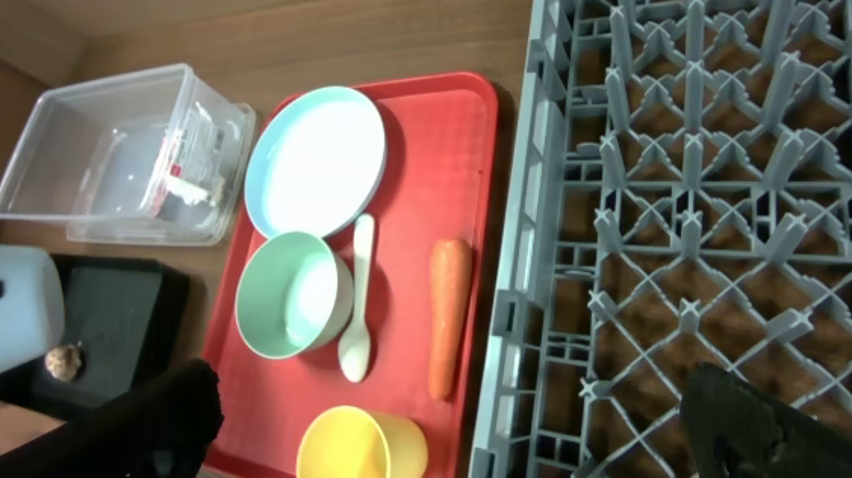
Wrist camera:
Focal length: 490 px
The bowl at pixel <294, 298> is located 439 mm from the end effector's fingertips.
The grey rack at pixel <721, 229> is located 322 mm from the end effector's fingertips.
